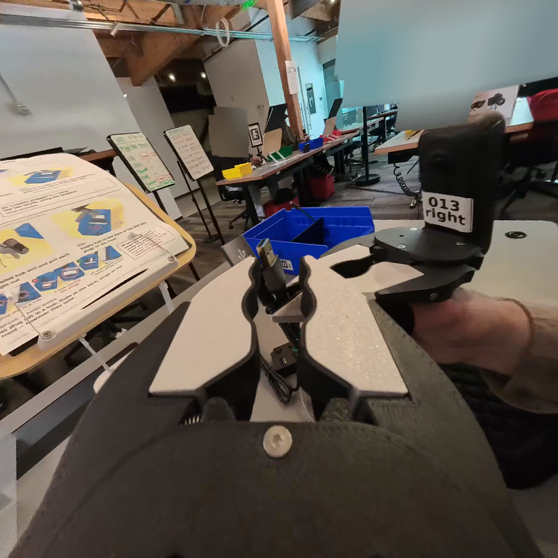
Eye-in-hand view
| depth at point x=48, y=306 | 13 in |
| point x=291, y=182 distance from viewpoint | 143 in |
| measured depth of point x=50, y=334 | 12 in |
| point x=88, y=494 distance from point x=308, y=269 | 4 in |
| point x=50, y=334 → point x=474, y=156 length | 18 in |
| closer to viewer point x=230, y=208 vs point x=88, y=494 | point x=88, y=494 |
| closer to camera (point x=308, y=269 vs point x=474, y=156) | point x=308, y=269 |
